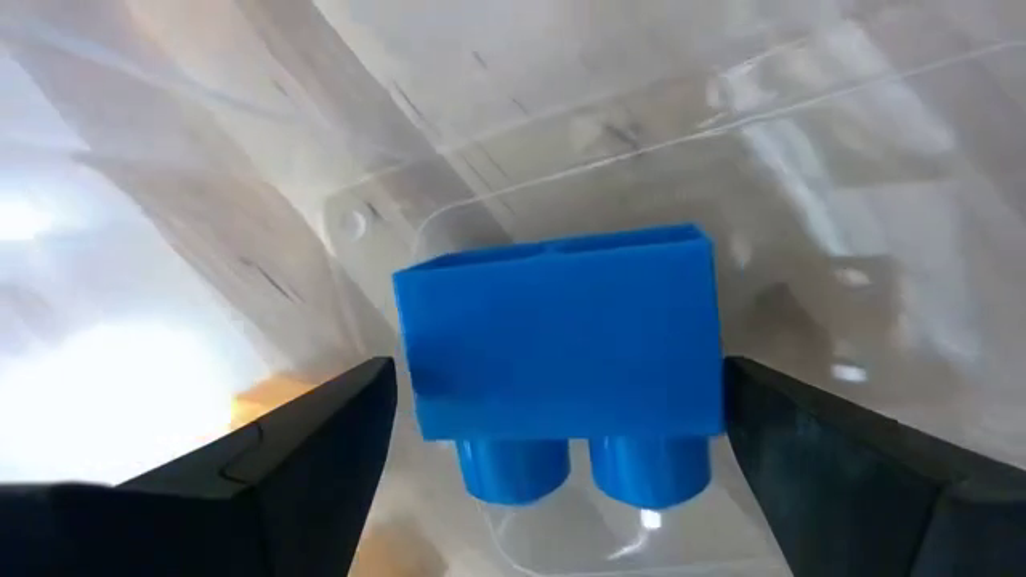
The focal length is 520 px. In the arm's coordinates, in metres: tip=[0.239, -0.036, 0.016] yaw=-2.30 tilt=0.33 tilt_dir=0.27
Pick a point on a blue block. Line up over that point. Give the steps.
Blue block: pixel (557, 353)
Where the gripper would land: (564, 383)
Error right in the picture ≈ 0.001 m
Error up in the picture ≈ 0.011 m
Picture right, in the arm's axes = (cos(yaw), sin(yaw)) = (cos(-2.30), sin(-2.30)) = (-0.666, -0.746)
Picture up, in the arm's axes = (-sin(yaw), cos(yaw)) = (0.746, -0.666)
Move = error right × picture right + error up × picture up = 0.001 × (-0.666, -0.746) + 0.011 × (0.746, -0.666) = (0.008, -0.008) m
Target = tip + move = (0.239, -0.036) + (0.008, -0.008) = (0.247, -0.044) m
Distance to move = √(0.008² + (-0.008)²) = 0.011 m
Lined up before moving (within 0.02 m)? 0.011 < 0.02, so yes
